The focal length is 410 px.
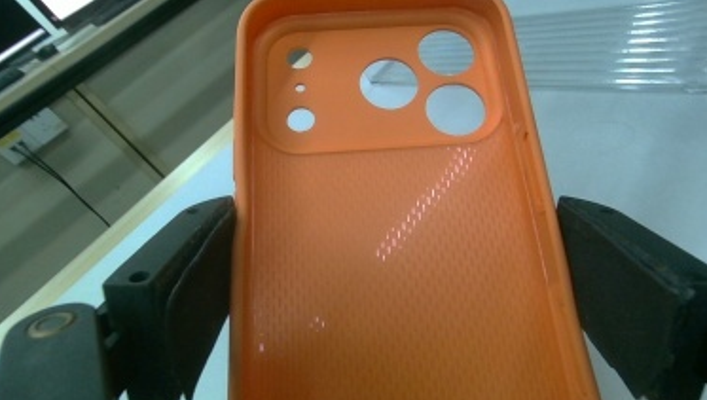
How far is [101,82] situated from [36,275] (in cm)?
61.5

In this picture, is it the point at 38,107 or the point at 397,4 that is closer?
the point at 397,4

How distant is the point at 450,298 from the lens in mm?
85

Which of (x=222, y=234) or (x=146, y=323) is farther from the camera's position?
(x=222, y=234)

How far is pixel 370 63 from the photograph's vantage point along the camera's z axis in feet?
0.343

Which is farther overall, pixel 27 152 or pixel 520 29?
pixel 27 152

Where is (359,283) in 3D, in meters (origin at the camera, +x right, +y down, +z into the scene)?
(0.001, 0.017, 0.086)

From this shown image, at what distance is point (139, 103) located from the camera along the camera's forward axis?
1.340 meters

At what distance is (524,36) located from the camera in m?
0.315

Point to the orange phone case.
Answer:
(398, 253)

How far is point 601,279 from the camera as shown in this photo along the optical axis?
74mm

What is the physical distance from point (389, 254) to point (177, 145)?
152.4 centimetres

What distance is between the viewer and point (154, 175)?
1.420 metres

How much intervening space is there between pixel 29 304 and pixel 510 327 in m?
0.486

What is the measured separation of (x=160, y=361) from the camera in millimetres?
63

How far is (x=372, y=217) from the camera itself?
9.1 cm

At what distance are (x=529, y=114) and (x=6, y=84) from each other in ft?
5.560

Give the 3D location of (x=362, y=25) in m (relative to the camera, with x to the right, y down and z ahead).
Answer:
(0.002, -0.045, 0.105)
